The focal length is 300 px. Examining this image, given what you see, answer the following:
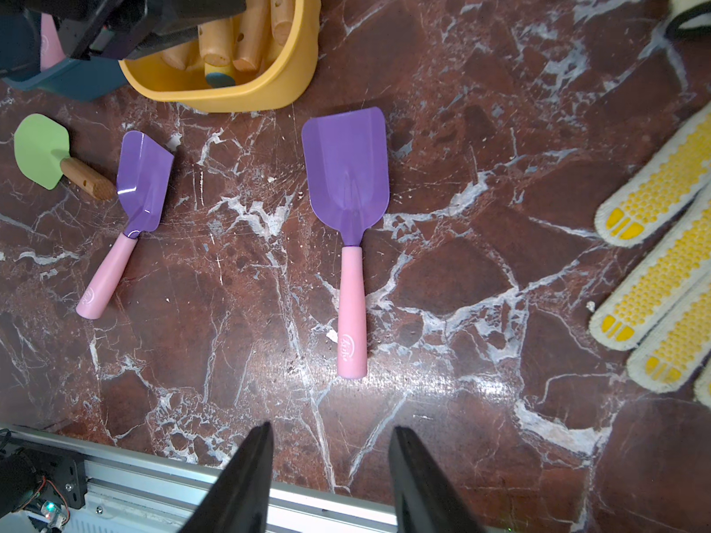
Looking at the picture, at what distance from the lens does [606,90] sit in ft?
0.727

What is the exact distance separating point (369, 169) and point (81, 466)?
0.511m

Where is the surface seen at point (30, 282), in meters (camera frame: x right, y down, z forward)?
(-0.437, 0.020, 0.364)

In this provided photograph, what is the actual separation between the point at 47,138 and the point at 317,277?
373 mm

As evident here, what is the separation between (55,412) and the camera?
1.236 feet

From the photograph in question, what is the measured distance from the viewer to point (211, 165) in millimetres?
291

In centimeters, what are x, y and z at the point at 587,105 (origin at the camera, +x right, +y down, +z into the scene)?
(16.0, -10.5, 22.5)

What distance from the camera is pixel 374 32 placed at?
24.9 centimetres

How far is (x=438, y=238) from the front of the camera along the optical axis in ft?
0.831

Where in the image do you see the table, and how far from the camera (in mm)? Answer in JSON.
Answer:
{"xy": [467, 276], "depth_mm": 251}

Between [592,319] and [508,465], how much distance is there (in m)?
0.128

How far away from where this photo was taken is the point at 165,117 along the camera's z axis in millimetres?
298

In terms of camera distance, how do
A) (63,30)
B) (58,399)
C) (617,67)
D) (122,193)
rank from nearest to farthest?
(63,30) < (617,67) < (122,193) < (58,399)

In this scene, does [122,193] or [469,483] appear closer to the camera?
[469,483]

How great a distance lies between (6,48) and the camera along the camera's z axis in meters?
0.267

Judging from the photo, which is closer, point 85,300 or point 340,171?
point 340,171

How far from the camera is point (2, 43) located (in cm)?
26.5

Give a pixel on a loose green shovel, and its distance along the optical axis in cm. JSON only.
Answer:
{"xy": [39, 150], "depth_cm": 33.5}

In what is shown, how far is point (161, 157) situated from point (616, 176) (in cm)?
38.2
